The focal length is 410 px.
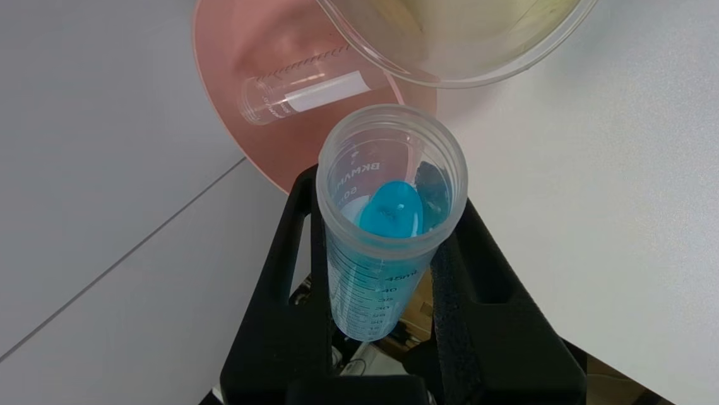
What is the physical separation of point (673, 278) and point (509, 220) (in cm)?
9.4

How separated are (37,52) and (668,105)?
31.7 cm

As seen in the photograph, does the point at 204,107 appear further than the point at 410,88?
Yes

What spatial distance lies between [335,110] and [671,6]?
18.3 cm

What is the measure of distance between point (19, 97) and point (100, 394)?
0.31 metres

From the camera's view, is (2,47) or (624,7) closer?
(624,7)

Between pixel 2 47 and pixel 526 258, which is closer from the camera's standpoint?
pixel 2 47

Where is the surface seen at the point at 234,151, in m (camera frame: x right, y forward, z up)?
(-0.127, 0.406, 0.052)

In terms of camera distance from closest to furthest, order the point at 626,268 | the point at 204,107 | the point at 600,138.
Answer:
the point at 600,138 < the point at 626,268 < the point at 204,107

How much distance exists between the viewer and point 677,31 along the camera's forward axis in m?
0.17

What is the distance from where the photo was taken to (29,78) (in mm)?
215

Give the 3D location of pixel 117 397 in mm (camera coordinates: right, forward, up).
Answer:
(-253, 416, -203)

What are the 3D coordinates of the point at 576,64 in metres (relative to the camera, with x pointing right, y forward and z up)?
(0.102, 0.194, 0.065)

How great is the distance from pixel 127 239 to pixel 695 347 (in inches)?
16.38

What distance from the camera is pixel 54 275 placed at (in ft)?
0.95

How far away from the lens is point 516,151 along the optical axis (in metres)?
0.24

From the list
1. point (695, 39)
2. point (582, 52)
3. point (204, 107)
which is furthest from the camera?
point (204, 107)

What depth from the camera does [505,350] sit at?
2.76 inches

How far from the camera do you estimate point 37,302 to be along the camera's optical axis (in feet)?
0.94

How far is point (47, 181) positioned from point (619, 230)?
1.157 feet

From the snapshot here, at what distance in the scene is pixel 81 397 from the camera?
1.212ft

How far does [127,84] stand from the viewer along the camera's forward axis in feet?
0.88

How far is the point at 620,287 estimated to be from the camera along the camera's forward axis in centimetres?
26.7
